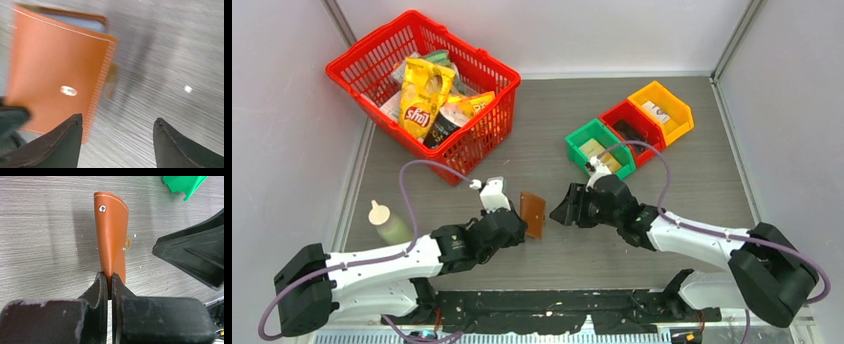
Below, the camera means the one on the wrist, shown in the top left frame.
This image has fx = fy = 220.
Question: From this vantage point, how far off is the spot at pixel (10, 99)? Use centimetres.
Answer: 18 cm

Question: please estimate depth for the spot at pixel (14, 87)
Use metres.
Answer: 0.18 m

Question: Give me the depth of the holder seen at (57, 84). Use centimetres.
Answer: 17 cm

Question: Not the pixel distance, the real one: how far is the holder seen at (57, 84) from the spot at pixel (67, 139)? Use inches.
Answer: 3 in

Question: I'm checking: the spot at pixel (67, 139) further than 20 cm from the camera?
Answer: no

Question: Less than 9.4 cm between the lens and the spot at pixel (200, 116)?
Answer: no

